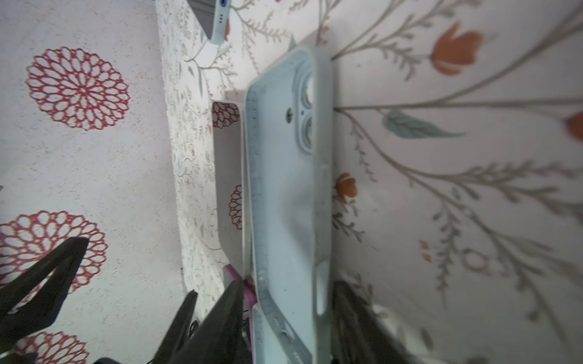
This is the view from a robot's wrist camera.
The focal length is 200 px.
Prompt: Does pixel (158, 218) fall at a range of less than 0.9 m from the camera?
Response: Yes

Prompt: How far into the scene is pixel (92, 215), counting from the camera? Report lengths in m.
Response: 0.515 m

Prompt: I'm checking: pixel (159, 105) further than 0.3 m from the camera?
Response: Yes

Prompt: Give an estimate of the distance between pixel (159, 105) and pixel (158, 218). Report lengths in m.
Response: 0.307 m

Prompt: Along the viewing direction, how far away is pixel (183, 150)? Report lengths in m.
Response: 0.395 m

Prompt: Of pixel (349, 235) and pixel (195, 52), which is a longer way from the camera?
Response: Pixel (195, 52)

